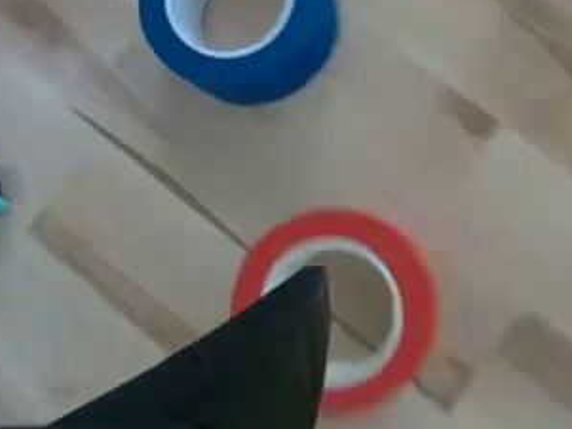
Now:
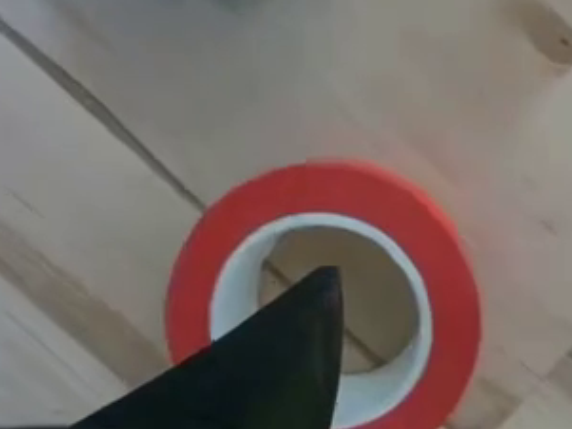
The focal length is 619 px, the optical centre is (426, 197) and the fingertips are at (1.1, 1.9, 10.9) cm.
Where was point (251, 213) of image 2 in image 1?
[279, 245]
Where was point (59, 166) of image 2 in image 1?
[156, 231]
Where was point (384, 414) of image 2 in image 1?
[367, 380]
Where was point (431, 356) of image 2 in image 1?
[402, 335]
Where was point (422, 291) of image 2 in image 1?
[395, 288]
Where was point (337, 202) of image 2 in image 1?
[337, 233]
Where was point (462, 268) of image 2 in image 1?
[424, 272]
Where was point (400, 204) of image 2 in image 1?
[379, 232]
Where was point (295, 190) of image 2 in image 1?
[308, 227]
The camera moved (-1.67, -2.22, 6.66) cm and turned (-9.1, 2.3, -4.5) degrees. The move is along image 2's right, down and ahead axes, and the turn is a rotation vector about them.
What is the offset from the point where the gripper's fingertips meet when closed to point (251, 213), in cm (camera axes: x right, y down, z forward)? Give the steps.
Match in image 1: (279, 245)
Lens distortion: small
With the camera's turn undone = (279, 245) rotated by (9.1, -2.3, 4.5) degrees = (253, 134)
Shift in y = 134 - 213 = -79 px
Pixels from centre = 134 - 197 = -63 px
Depth = (focal length * move down - pixels from centre * move ahead) / shift = (619 * (-2.22) - (-63) * 6.66) / (-79) = (-1374.18 - (-419.58)) / (-79) = -954.6 / (-79) = 12.1 cm
Right of the camera = (x - centre x) * depth / focal length = (251 - 426) * 12.1 / 619 = -3.4 cm
Down from the camera = (y - centre y) * depth / focal length = (213 - 197) * 12.1 / 619 = 0.3 cm
From the fingertips = (right, down, depth) - fingertips = (-3.4, 0.3, 12.1) - (1.1, 1.9, 10.9) = (-4.5, -1.6, 1.2) cm
If I closed now, would that point be between the fingertips? no
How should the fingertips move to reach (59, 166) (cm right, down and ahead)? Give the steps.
Match in image 1: (156, 231)
Lens distortion: small
With the camera's turn undone = (156, 231) rotated by (9.1, -2.3, 4.5) degrees = (126, 109)
Shift in x = 126 - 59 = 67 px
Pixels from centre = 126 - 426 = -300 px
Depth = (focal length * move right - pixels from centre * move ahead) / shift = (619 * (-1.67) - (-300) * 6.66) / 67 = (-1033.73 - (-1998)) / 67 = 964.27 / 67 = 14.4 cm
Right of the camera = (x - centre x) * depth / focal length = (59 - 426) * 14.4 / 619 = -8.5 cm
Down from the camera = (y - centre y) * depth / focal length = (166 - 197) * 14.4 / 619 = -0.7 cm
From the fingertips = (right, down, depth) - fingertips = (-8.5, -0.7, 14.4) - (1.1, 1.9, 10.9) = (-9.6, -2.6, 3.5) cm
If I closed now, would that point be between the fingertips? no
